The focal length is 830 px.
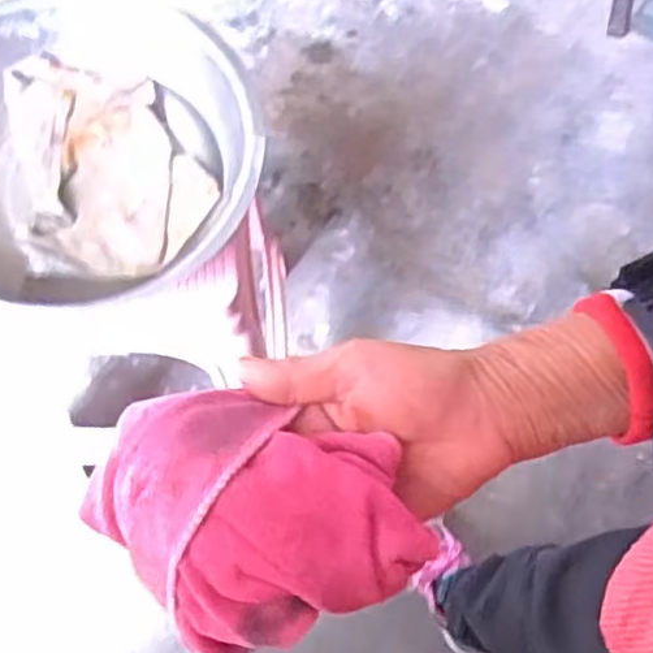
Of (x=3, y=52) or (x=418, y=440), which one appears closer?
(x=418, y=440)

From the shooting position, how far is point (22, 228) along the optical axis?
816 mm

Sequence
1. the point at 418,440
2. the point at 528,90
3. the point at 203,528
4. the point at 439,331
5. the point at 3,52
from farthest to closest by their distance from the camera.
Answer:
the point at 528,90, the point at 439,331, the point at 3,52, the point at 418,440, the point at 203,528

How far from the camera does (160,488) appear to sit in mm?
323

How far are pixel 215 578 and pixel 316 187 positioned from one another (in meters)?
1.106

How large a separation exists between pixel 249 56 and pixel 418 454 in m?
1.265

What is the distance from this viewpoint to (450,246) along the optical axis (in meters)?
1.346

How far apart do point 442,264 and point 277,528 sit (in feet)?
3.436

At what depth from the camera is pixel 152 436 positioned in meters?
0.330

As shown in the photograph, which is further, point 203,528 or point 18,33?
point 18,33

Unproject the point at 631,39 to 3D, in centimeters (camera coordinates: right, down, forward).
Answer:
(52.3, -49.1, 152.7)

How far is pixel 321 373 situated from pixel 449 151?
113.0 cm

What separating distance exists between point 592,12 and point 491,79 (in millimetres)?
242

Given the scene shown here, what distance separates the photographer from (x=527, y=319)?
4.326ft

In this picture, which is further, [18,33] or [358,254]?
[358,254]

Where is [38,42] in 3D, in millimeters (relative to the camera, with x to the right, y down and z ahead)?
(-292, -286, 847)

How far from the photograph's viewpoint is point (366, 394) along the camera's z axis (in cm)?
34.7

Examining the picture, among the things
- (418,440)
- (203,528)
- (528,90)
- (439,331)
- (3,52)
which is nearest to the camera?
(203,528)

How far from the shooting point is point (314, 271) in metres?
1.302

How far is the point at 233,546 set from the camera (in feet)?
1.029

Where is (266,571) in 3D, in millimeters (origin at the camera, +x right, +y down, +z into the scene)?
(-23, 95, 312)

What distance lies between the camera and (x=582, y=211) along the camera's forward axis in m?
1.396

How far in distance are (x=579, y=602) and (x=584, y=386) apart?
18.74 inches
